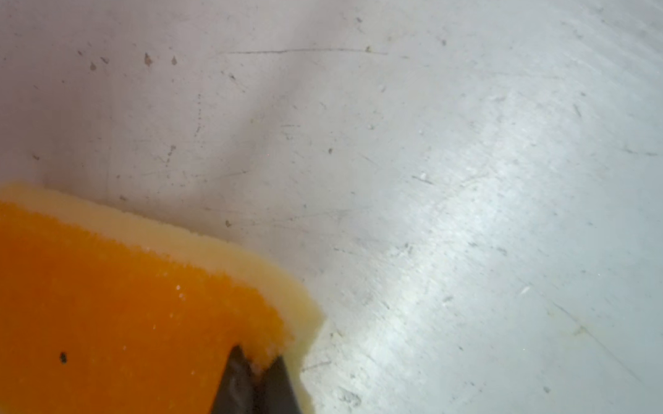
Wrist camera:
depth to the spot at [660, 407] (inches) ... 6.3
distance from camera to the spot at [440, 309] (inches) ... 6.0
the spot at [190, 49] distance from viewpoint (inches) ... 5.1
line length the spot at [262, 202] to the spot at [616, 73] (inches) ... 4.5
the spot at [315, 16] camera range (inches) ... 5.1
